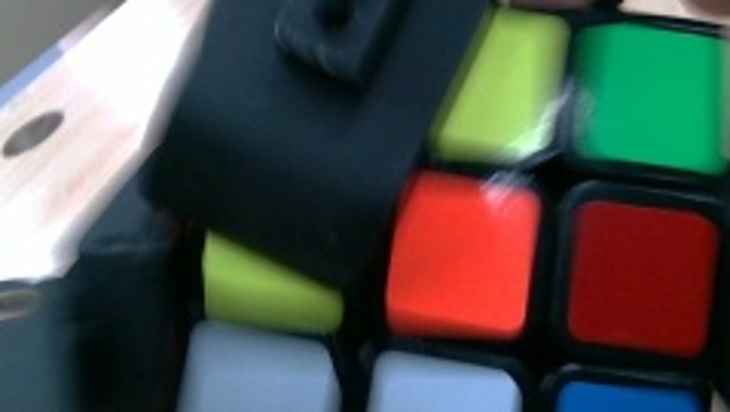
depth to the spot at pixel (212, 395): 0.074 m.
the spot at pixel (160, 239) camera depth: 0.073 m.
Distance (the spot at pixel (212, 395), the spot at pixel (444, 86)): 0.042 m.
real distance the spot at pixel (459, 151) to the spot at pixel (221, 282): 0.030 m.
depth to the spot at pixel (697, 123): 0.076 m.
